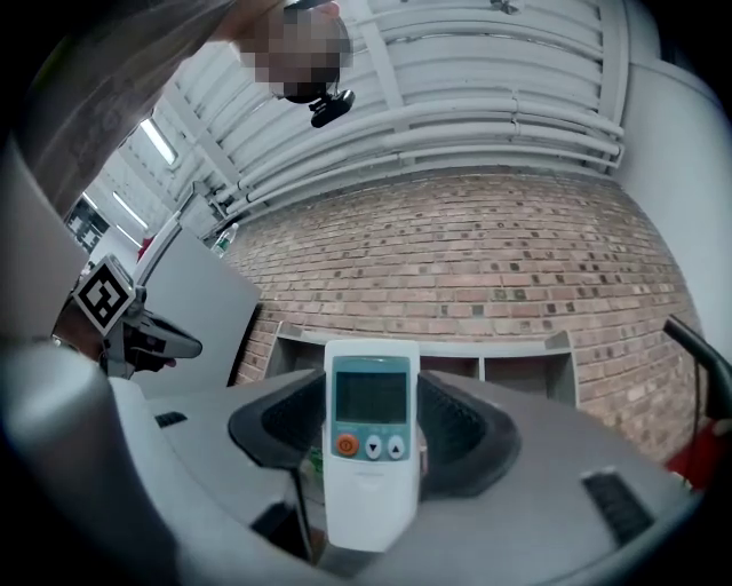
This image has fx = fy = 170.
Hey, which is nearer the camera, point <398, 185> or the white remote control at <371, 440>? The white remote control at <371, 440>
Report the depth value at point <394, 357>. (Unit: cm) Approx. 10 cm
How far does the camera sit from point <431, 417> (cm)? Approx. 9 cm
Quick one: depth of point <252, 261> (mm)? Approx. 1211 mm
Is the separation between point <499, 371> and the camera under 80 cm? Yes
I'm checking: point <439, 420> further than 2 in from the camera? Yes
